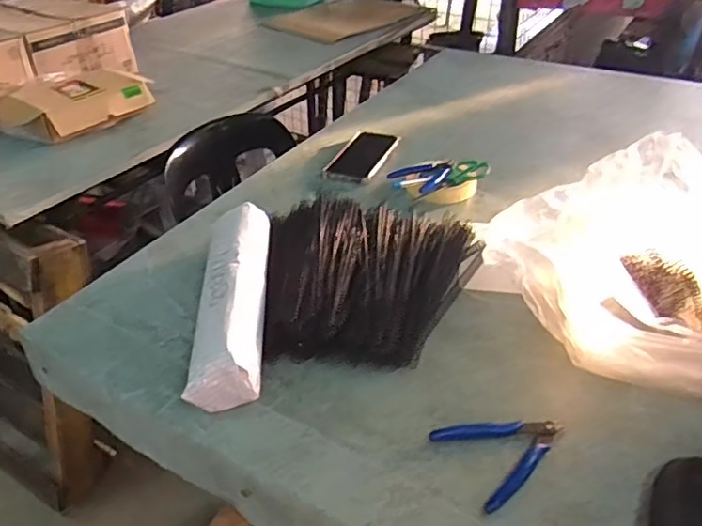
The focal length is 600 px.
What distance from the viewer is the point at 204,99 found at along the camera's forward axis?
157.7 centimetres

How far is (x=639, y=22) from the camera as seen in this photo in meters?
2.061

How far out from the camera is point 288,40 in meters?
2.161

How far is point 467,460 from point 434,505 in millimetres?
55

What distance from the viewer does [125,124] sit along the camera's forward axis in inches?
58.52

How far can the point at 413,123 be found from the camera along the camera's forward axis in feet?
4.004

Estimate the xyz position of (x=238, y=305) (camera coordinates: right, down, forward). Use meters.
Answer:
(-0.121, 0.046, 0.632)

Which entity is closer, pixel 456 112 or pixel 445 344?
pixel 445 344

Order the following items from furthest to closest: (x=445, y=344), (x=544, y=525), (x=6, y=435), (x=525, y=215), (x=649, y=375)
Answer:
(x=6, y=435) → (x=525, y=215) → (x=445, y=344) → (x=649, y=375) → (x=544, y=525)

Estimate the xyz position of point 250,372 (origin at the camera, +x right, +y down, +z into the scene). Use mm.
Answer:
(-98, 106, 577)

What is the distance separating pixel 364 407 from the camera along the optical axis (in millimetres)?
588

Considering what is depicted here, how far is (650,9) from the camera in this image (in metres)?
1.997

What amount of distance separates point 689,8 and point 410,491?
183.6 cm

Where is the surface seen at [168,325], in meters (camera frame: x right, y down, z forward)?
(-0.217, 0.074, 0.697)

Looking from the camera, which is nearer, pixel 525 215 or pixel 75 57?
pixel 525 215

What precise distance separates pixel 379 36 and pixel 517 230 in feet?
5.157

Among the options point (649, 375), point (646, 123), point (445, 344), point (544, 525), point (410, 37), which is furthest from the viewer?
point (410, 37)

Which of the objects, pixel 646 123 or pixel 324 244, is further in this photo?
pixel 646 123

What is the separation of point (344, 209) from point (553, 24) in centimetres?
211.0

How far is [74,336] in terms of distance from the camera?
26.07 inches

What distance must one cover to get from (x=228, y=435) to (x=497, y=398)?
270 millimetres

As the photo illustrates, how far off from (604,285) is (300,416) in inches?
12.87

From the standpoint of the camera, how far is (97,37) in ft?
5.570
